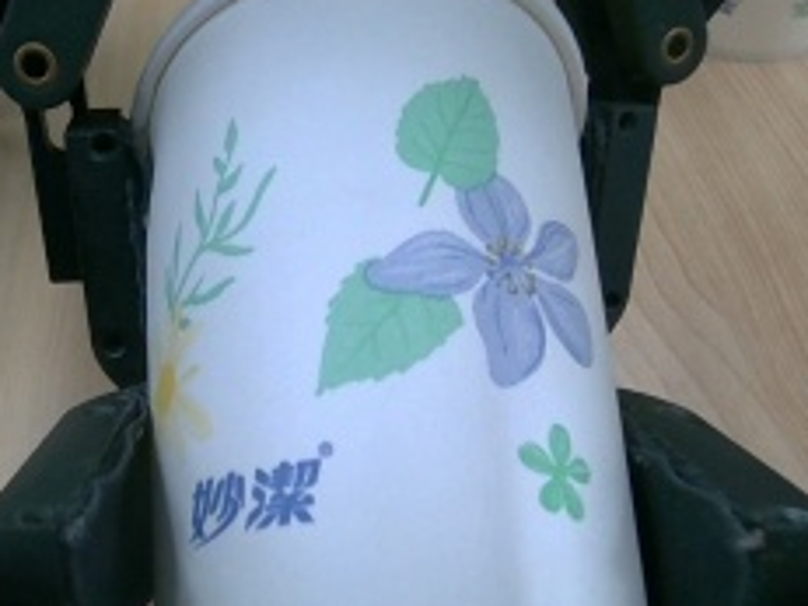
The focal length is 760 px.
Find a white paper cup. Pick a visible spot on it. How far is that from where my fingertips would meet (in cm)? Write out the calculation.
Where the fingertips would meet: pixel (370, 446), depth ≈ 11.2 cm
White paper cup: pixel (400, 597), depth ≈ 6.6 cm
Ahead = object depth − fingertip depth = 6.6 − 11.2 = -4.6 cm
Right of the fingertips ≈ -0.1 cm
Down from the fingertips ≈ 1.0 cm
Straight-line distance = √(ahead² + right² + down²) = √((-4.6)² + (-0.1)² + 1.0²) = 4.7 cm
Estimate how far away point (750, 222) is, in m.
0.242
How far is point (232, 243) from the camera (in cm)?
7.8
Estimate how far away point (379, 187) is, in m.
0.075
